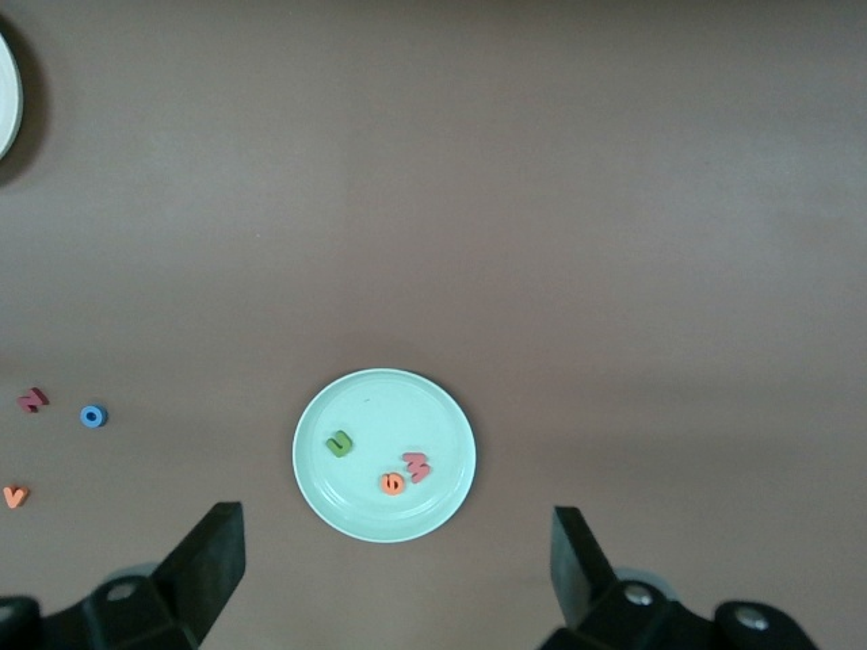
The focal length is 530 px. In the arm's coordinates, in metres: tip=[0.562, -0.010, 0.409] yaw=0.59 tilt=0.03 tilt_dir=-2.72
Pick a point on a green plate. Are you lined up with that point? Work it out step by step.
Green plate: pixel (386, 408)
Where the gripper would land: (433, 340)
Error right in the image ≈ -0.052 m
Error up in the image ≈ -0.075 m
Image right, in the arm's axes = (cos(yaw), sin(yaw)) = (cos(0.59), sin(0.59)) = (0.831, 0.556)
Image up, in the arm's axes = (-sin(yaw), cos(yaw)) = (-0.556, 0.831)
Move = error right × image right + error up × image up = -0.052 × (0.831, 0.556) + (-0.075) × (-0.556, 0.831) = (-0.002, -0.091) m
Goal = tip + move = (0.562, -0.010) + (-0.002, -0.091) = (0.560, -0.101) m
Length of the move = √((-0.002)² + (-0.091)²) = 0.091 m
Lined up (within 0.02 m)? 0.091 ≥ 0.02, so no
